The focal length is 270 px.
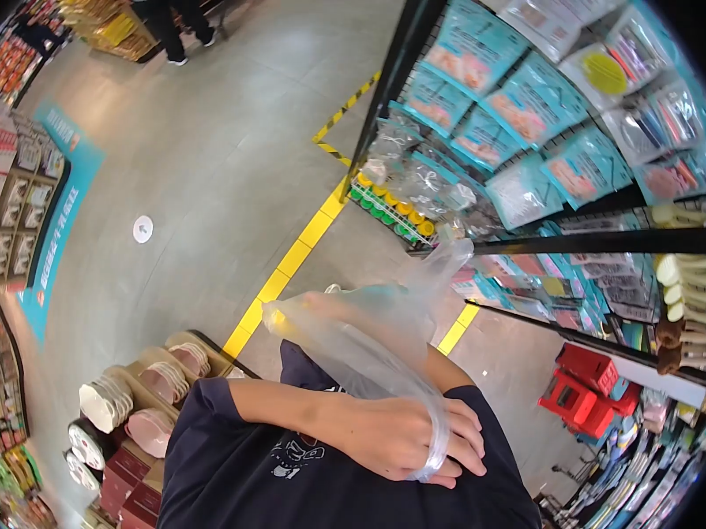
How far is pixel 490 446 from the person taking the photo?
24.4cm

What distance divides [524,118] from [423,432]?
477 mm

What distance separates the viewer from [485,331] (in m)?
1.69

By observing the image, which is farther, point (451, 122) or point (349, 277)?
point (349, 277)

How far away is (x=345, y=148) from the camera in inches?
60.90

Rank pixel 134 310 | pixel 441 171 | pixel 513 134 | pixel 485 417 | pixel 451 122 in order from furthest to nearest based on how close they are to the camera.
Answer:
pixel 134 310, pixel 441 171, pixel 451 122, pixel 513 134, pixel 485 417

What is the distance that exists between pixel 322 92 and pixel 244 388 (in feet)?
5.90

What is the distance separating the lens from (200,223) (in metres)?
1.47

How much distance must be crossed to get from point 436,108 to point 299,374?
61.1cm

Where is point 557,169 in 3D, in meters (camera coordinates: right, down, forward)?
(0.395, -0.184, 0.387)

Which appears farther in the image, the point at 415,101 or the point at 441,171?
the point at 441,171

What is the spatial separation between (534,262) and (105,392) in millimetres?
1418

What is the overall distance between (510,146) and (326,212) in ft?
3.90

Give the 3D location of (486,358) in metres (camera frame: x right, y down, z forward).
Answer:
(0.984, 0.669, 1.714)

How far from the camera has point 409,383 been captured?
219 mm

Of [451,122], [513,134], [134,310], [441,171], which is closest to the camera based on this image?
[513,134]

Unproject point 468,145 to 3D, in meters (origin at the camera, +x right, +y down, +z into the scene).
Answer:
(0.269, -0.276, 0.544)

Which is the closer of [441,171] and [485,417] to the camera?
[485,417]

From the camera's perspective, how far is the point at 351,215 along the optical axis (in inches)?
61.07

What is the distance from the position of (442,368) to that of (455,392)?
0.158 feet

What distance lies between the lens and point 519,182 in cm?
53.5

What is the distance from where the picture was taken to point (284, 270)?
150.6cm

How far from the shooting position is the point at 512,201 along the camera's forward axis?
22.28 inches
